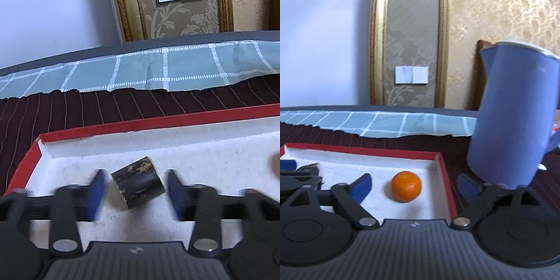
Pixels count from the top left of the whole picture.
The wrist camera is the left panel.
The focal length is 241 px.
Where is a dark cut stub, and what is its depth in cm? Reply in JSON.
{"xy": [138, 186], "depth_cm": 17.5}
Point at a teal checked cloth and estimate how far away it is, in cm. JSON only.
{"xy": [170, 65], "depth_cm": 40.1}
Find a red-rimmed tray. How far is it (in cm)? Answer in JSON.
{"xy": [180, 122], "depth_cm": 22.8}
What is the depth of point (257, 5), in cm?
81.3
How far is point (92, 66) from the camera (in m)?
0.45
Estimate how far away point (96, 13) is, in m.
0.77
